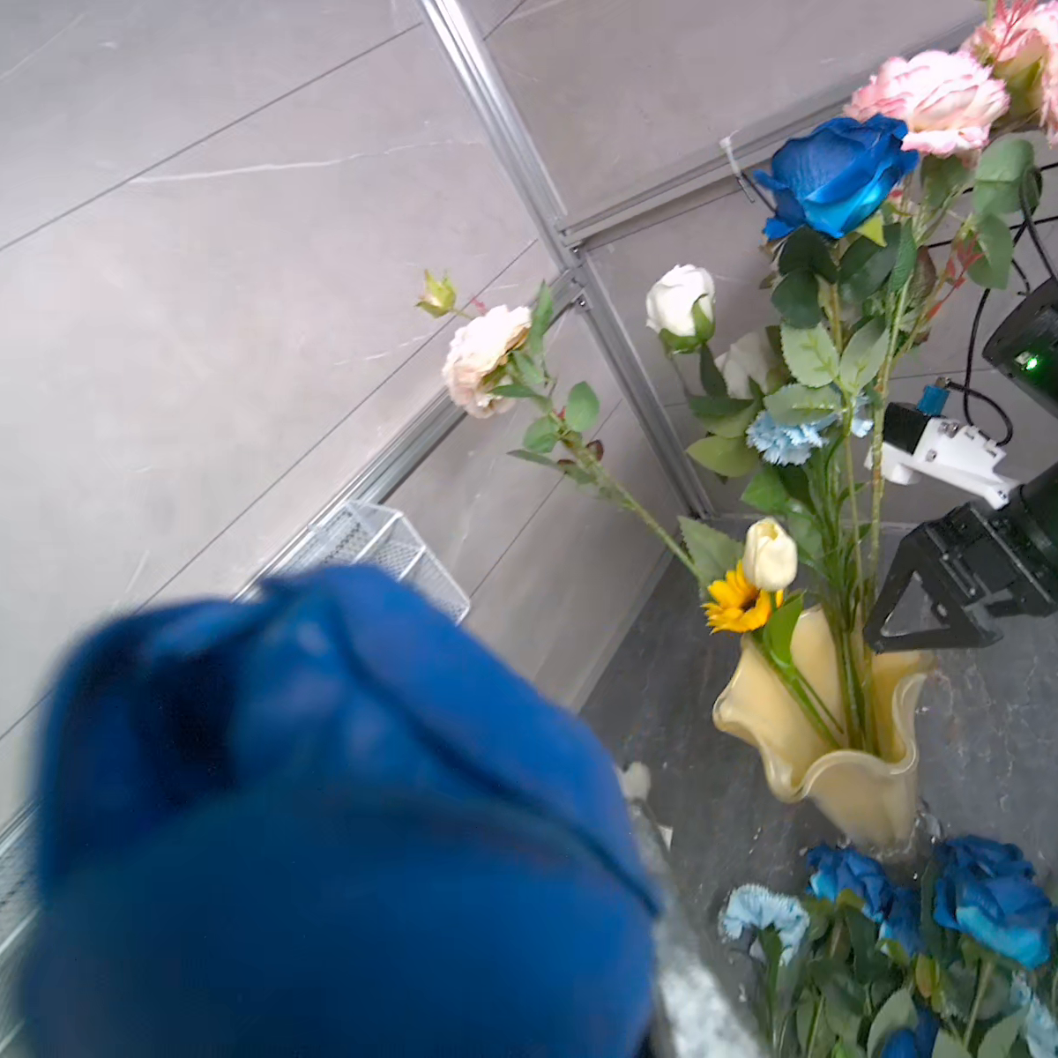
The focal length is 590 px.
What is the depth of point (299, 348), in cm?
59.7
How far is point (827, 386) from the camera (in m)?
0.340
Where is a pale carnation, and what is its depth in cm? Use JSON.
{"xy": [489, 336], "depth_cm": 47.2}
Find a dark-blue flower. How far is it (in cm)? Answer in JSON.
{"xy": [836, 170], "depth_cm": 28.1}
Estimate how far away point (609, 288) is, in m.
0.829
